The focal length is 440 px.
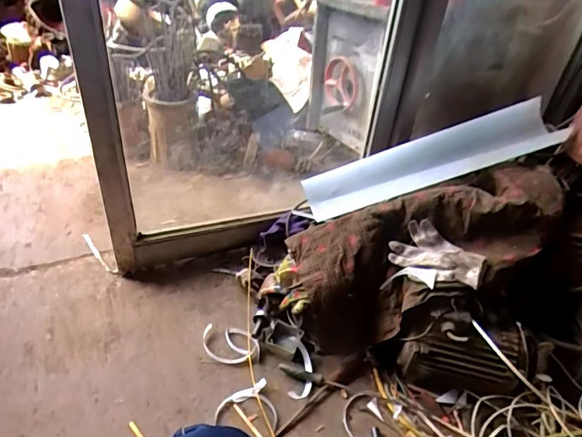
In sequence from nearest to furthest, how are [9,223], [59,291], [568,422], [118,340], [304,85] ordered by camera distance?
1. [568,422]
2. [118,340]
3. [59,291]
4. [9,223]
5. [304,85]

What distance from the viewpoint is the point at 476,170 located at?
106.0cm

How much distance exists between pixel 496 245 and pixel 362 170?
13.97 inches

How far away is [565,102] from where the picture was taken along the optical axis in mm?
1427

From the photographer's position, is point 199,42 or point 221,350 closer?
point 221,350

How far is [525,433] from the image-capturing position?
0.906 meters

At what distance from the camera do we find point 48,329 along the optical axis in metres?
1.025

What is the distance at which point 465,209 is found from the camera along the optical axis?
0.944m

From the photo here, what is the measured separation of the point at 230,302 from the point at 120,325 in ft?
0.882

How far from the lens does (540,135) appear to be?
3.452 feet

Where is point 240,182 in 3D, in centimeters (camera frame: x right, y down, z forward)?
(-17.8, -12.5, 153.9)

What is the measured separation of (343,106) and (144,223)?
2.469ft

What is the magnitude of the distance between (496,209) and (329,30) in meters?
0.847

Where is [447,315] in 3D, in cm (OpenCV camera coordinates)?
(31.4, 19.5, 88.1)

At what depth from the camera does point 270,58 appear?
1.809 meters

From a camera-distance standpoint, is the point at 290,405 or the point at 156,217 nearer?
the point at 290,405

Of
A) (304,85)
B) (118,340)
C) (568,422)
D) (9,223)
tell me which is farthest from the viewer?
(304,85)

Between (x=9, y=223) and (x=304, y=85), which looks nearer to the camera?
(x=9, y=223)

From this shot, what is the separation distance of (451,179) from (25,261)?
1.208 m

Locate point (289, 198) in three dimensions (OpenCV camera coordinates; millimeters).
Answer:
(-6, -73, 1582)

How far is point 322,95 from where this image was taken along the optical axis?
1546 mm

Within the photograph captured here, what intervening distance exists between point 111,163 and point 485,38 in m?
1.050

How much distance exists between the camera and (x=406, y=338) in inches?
36.68
